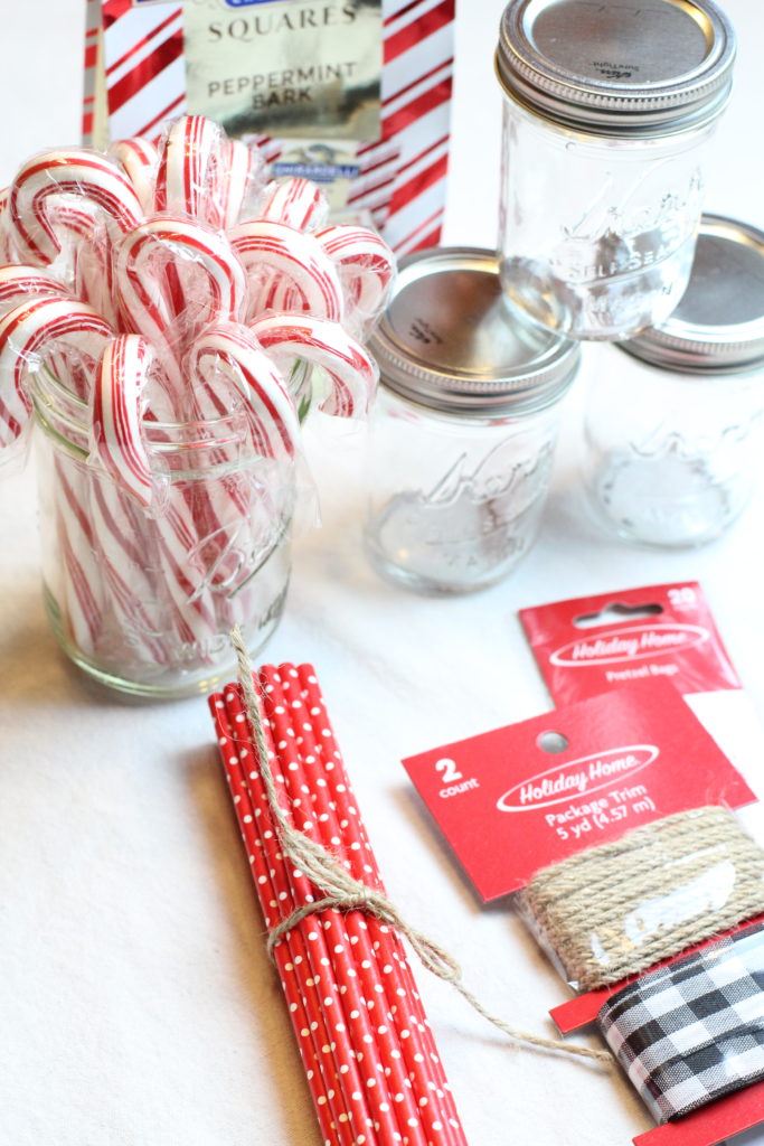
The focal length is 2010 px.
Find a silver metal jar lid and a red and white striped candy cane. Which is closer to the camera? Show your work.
Silver metal jar lid: at (468, 340), depth ≈ 79.2 cm
Red and white striped candy cane: at (141, 488), depth ≈ 67.2 cm
Depths: 67.2 < 79.2
Closer to the camera: red and white striped candy cane
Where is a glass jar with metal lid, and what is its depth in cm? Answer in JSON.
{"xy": [459, 426], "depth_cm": 79.7}
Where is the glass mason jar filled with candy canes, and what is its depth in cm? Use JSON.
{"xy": [160, 546], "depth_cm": 72.5}
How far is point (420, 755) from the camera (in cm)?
77.0
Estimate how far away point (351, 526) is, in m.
0.874
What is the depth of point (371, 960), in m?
0.685
